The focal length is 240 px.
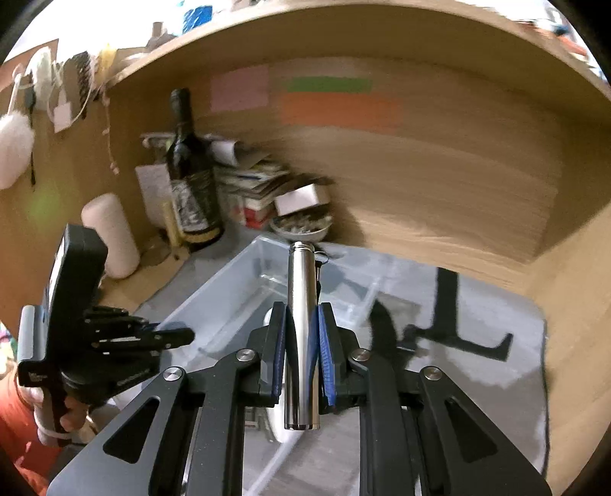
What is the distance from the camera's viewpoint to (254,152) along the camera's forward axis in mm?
430

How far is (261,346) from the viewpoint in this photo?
0.294ft

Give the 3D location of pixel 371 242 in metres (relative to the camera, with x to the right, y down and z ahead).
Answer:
(0.139, -0.021, 0.439)

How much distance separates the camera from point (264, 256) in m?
0.317

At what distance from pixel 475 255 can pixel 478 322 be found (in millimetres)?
149

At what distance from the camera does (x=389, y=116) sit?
0.303 meters

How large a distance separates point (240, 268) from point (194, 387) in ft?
0.725

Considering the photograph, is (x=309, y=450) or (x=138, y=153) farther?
(x=138, y=153)

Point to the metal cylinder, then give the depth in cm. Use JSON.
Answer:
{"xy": [302, 327], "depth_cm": 10.5}

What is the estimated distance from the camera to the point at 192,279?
34.4 centimetres

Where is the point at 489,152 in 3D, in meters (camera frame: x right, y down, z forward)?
(0.295, -0.156, 0.252)

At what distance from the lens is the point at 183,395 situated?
60 millimetres

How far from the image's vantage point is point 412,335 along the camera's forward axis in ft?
0.854

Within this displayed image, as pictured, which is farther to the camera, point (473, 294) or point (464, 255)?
point (464, 255)

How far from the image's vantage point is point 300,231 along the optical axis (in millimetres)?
379

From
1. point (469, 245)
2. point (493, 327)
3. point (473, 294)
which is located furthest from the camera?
point (469, 245)

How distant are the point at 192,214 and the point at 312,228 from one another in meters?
0.193

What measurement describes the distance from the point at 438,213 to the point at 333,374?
376 mm
